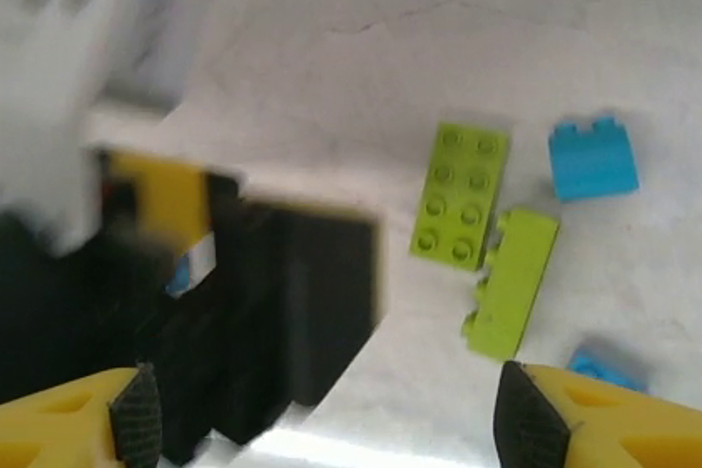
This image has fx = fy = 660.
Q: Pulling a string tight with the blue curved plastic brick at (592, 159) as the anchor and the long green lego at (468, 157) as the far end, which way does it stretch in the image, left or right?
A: left
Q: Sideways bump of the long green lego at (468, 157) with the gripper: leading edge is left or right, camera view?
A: right
